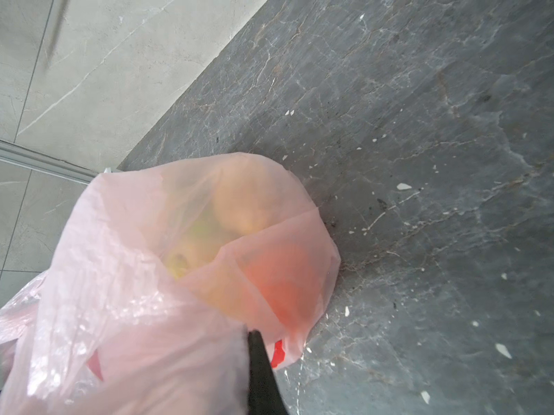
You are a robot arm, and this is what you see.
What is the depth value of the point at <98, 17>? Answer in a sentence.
The point at <98, 17> sits about 35.2 cm away.
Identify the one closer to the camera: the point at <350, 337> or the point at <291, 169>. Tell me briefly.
The point at <350, 337>, it seems.
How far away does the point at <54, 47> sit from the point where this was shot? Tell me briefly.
Around 37.4 cm.
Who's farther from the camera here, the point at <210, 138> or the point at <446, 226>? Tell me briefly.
Looks like the point at <210, 138>.
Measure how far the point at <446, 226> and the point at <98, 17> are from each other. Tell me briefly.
Roughly 54.3 cm in a straight line.
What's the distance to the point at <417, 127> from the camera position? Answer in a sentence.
It's 19.9 cm away.
